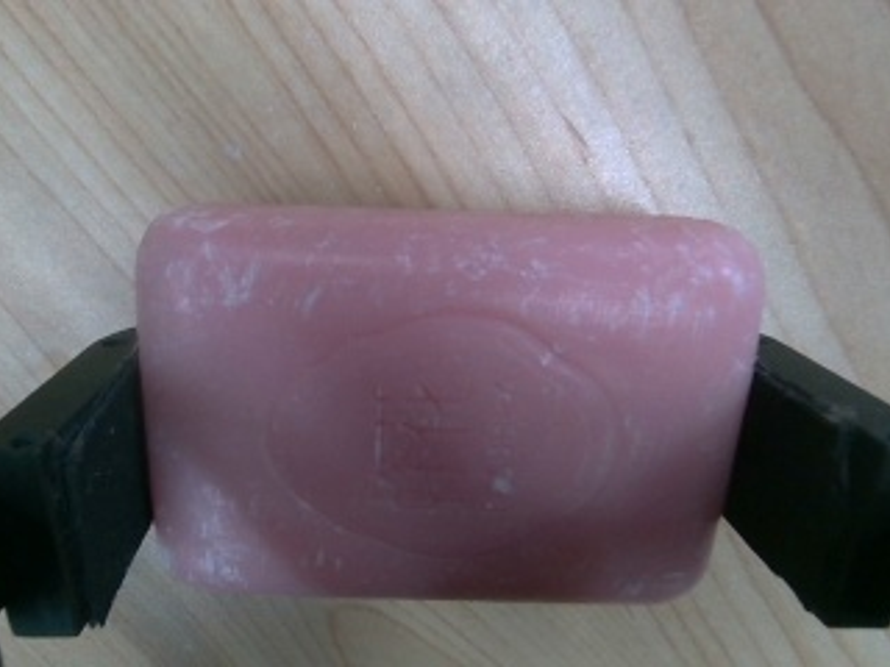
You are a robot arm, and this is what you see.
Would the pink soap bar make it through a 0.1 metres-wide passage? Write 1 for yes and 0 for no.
1
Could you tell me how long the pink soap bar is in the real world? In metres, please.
Around 0.071 metres
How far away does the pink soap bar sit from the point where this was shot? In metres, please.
Around 0.068 metres
